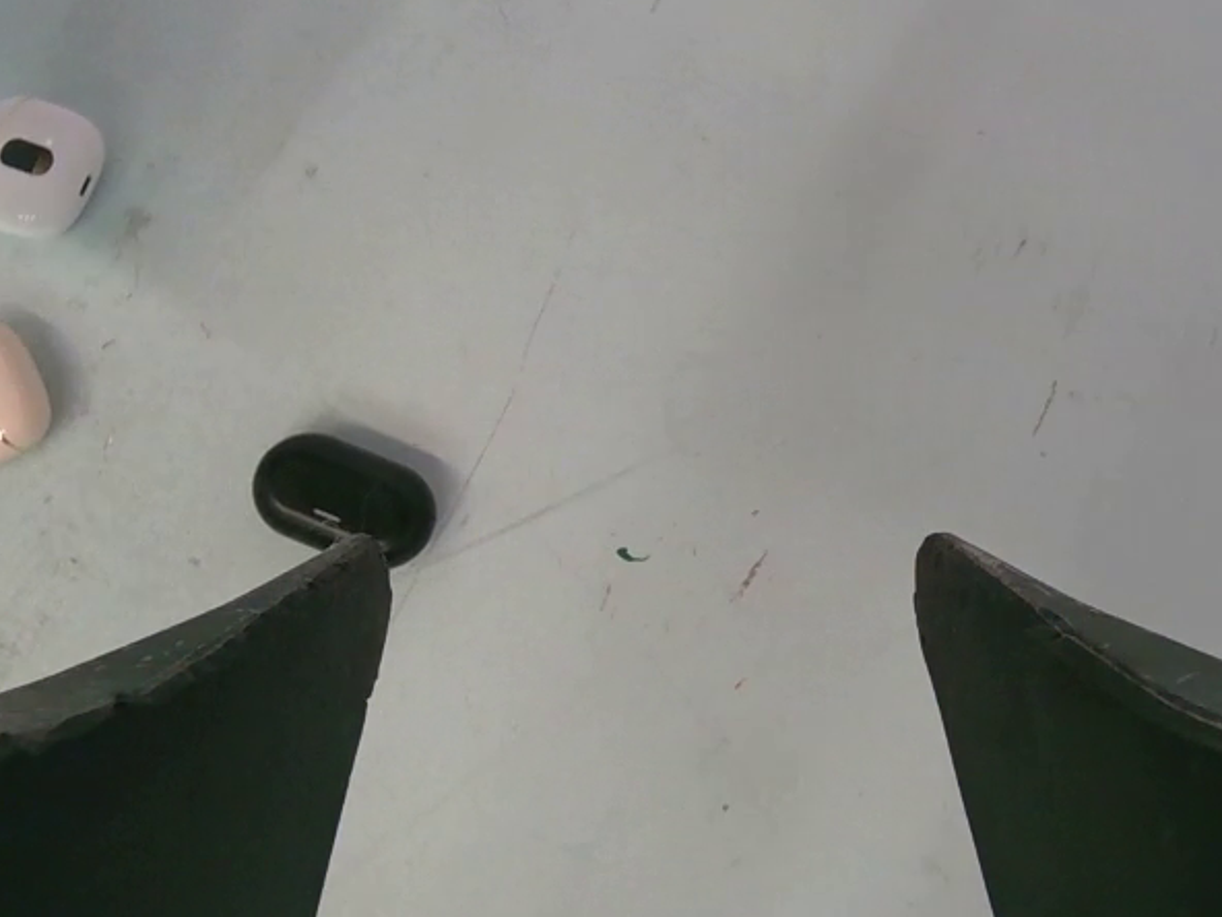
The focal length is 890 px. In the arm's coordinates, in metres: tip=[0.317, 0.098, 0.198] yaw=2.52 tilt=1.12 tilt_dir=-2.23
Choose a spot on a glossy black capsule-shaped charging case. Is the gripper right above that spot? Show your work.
Glossy black capsule-shaped charging case: pixel (337, 492)
Spot straight below the gripper: (625, 611)
Offset right in the image ~ -0.102 m
Offset up in the image ~ 0.041 m
Image right, in the arm's axes = (cos(yaw), sin(yaw)) = (cos(2.52), sin(2.52)) = (-0.813, 0.582)
Image up, in the arm's axes = (-sin(yaw), cos(yaw)) = (-0.582, -0.813)
Move = offset right * image right + offset up * image up = -0.102 * (-0.813, 0.582) + 0.041 * (-0.582, -0.813) = (0.059, -0.093) m
Goal = tip + move = (0.317, 0.098) + (0.059, -0.093) = (0.376, 0.005) m
Length of the move = sqrt(0.059**2 + (-0.093)**2) = 0.110 m
Lined up (within 0.02 m)? 0.110 >= 0.02, so no
